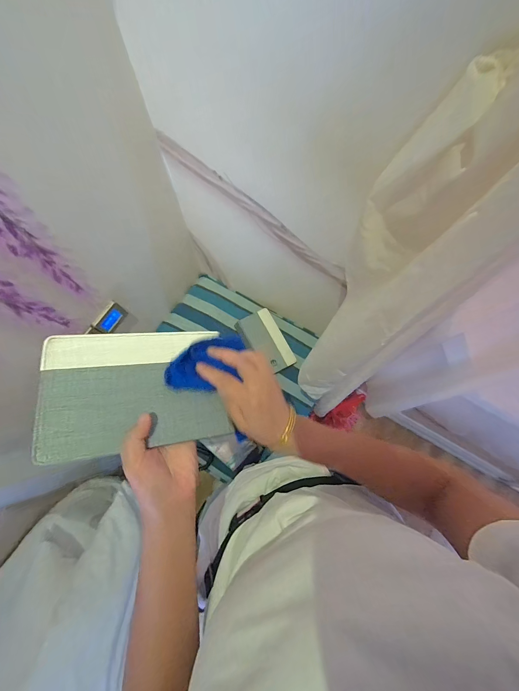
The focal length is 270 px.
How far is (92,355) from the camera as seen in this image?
0.288 metres

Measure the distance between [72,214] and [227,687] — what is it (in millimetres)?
684

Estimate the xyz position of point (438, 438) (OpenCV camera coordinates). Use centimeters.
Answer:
(82.3, 42.9, 123.1)

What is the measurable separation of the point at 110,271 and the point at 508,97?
0.727 meters

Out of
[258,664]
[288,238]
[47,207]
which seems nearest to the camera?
[258,664]

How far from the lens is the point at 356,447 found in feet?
1.083

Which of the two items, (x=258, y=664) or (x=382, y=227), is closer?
(x=258, y=664)

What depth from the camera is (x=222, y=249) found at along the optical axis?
2.826 ft

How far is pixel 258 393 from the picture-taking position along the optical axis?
0.294m

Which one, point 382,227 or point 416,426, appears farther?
point 416,426

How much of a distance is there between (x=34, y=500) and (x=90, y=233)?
71.4cm

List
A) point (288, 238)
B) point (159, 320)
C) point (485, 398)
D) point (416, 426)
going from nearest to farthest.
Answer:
point (288, 238), point (485, 398), point (159, 320), point (416, 426)

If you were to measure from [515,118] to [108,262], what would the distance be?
72.1cm

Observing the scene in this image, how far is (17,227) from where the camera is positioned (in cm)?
43.2

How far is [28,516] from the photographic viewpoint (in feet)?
2.351

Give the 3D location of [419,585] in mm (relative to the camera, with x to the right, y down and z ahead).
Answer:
(97, 145, 161)

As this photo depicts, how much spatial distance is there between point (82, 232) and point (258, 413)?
1.809 feet

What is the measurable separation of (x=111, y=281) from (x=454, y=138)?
70.7 centimetres

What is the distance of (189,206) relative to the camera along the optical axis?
28.41 inches

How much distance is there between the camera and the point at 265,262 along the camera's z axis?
32.92 inches

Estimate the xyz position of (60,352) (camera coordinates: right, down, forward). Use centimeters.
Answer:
(-20.7, 0.7, 27.9)

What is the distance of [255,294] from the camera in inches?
40.20
